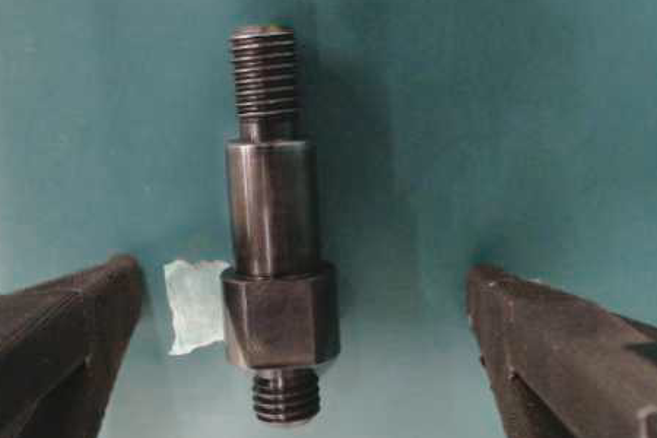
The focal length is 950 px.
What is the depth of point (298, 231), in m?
0.161
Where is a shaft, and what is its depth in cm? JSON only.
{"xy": [272, 264], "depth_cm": 16.1}
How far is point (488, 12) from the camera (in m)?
0.156
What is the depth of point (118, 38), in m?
0.153
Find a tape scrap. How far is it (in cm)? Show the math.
Location: (196, 305)
Edge pixels: (195, 263), (195, 349)
Span in pixels = 349 - 263 = 86 px
Actual span: about 1.6 cm
Distance from the camera = focal length * actual span / span in pixels = 950 * 1.6 / 86 = 17.7 cm
